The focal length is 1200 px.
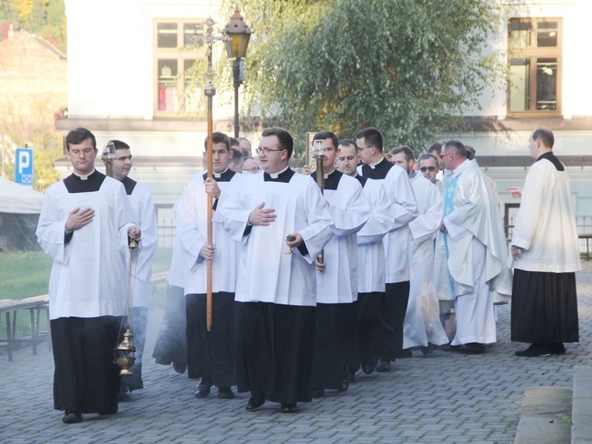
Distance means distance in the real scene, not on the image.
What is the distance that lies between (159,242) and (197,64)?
165 inches

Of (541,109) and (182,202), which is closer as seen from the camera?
(182,202)

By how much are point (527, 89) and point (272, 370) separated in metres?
20.6

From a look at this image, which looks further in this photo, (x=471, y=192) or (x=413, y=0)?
(x=413, y=0)

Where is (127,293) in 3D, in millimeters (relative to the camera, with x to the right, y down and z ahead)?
(-1216, 517, 8653)

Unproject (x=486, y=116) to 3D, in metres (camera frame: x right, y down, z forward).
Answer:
(4.36, -2.42, 27.48)

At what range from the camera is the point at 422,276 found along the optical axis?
12.2m

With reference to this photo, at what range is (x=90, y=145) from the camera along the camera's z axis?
28.0 feet

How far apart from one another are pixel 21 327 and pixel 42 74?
60500 millimetres

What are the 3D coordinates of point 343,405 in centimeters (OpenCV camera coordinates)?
(35, 136, 891)

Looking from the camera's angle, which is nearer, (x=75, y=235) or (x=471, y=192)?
(x=75, y=235)

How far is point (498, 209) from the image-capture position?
1268cm

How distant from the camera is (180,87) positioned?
27.7 m

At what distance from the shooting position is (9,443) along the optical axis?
25.0ft

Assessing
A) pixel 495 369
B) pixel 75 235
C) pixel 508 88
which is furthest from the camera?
pixel 508 88

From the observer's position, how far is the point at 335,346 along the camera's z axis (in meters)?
9.44

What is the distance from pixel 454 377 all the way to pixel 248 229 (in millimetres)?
2662

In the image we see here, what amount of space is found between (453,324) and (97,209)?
5.39m

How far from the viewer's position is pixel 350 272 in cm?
970

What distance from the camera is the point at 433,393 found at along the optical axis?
9.42 meters

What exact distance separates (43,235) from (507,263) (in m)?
5.65

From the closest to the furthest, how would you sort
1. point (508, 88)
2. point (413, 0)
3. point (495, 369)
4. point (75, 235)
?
point (75, 235), point (495, 369), point (413, 0), point (508, 88)

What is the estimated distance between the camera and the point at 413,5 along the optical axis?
889 inches
